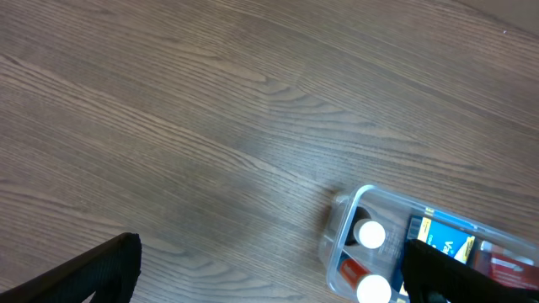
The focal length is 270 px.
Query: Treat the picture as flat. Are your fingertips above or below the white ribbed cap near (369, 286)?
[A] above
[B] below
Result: [A]
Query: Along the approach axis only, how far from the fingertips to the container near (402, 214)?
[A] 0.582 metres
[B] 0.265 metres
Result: [B]
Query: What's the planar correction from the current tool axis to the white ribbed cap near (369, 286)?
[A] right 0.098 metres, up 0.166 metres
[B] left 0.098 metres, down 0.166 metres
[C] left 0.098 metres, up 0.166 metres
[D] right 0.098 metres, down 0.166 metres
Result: [D]
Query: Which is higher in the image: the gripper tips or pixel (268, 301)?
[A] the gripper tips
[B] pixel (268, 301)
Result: [A]
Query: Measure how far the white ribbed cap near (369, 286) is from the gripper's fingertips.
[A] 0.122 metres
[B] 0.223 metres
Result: [B]
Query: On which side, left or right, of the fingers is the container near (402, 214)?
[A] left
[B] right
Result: [B]
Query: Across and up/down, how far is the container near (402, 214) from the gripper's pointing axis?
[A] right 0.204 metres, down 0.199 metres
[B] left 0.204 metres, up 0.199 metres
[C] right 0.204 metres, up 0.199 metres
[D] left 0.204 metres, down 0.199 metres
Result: [A]
